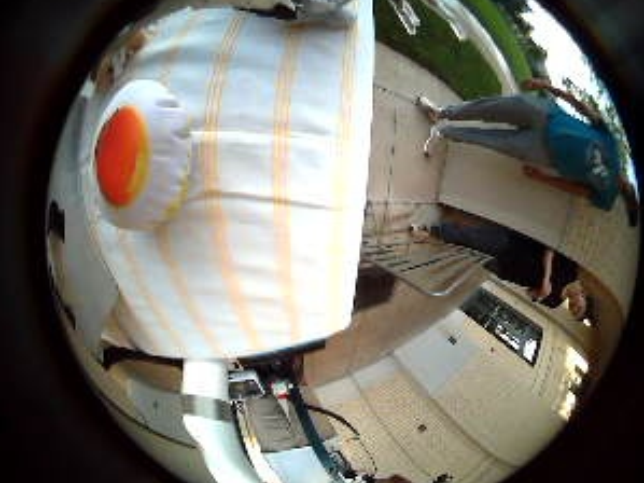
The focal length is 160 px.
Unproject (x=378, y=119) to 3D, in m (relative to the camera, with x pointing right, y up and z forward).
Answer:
(0.343, 0.771, 0.816)

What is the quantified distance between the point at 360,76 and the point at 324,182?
129 millimetres

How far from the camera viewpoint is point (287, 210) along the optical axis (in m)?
0.159

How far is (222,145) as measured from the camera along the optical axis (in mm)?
114

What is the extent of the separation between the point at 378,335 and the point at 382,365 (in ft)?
3.417

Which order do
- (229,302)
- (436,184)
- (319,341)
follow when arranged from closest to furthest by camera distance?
(229,302)
(319,341)
(436,184)

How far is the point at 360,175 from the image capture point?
0.555ft

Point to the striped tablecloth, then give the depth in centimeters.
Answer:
(287, 201), 15.5 centimeters

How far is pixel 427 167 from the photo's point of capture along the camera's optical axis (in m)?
1.084

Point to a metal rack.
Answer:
[427, 259]

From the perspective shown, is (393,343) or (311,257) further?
(393,343)

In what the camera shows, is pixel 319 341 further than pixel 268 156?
Yes

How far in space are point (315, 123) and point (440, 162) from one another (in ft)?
5.123

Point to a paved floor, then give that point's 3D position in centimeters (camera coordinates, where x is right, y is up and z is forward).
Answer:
[412,320], at (133.1, -123.5, 212.8)

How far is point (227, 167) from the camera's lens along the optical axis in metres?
0.123

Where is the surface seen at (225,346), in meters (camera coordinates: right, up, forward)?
(-0.150, -0.162, 0.205)

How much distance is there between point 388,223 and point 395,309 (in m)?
1.161

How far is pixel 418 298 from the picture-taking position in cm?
188.4

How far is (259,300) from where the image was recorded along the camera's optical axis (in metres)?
0.190

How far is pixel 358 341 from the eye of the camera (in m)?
1.768
